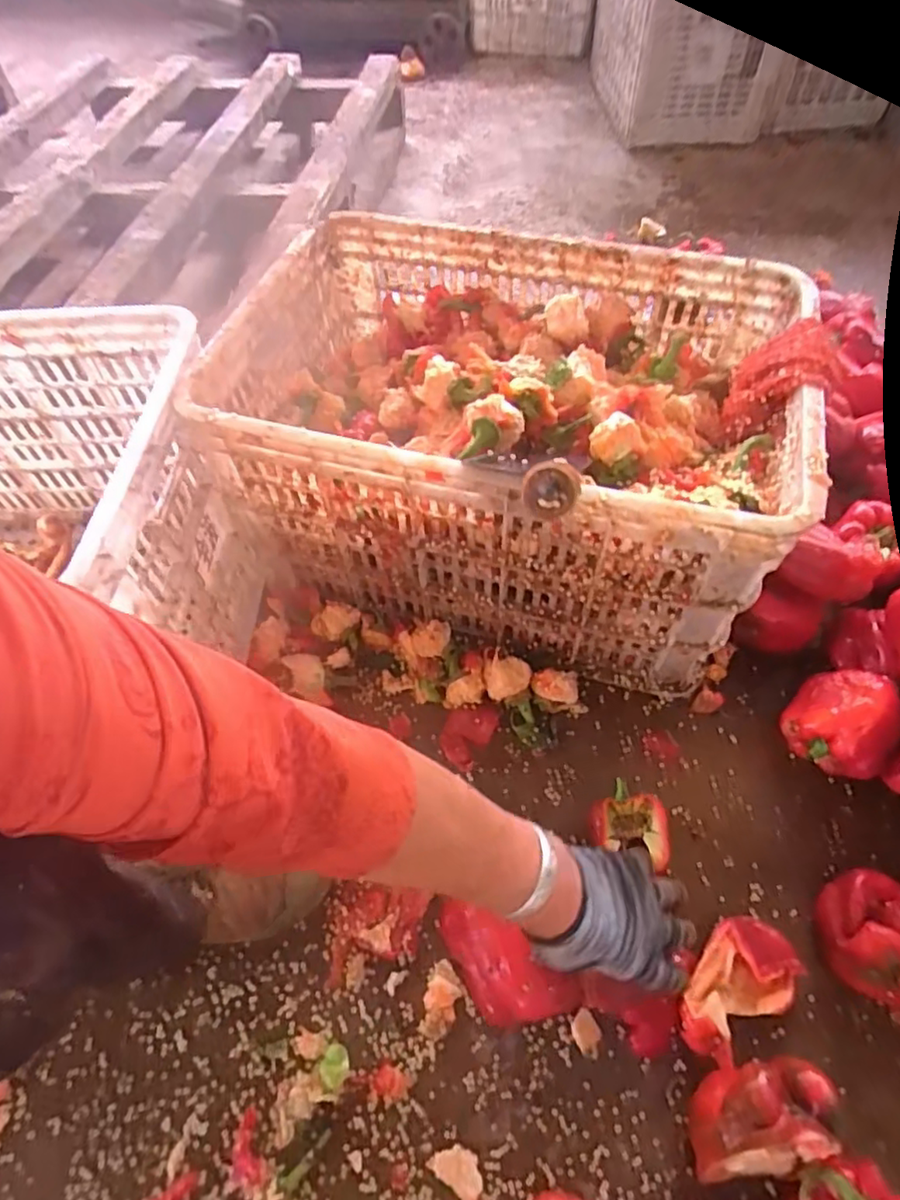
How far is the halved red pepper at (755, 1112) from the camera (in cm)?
43.0
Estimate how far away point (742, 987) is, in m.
0.486
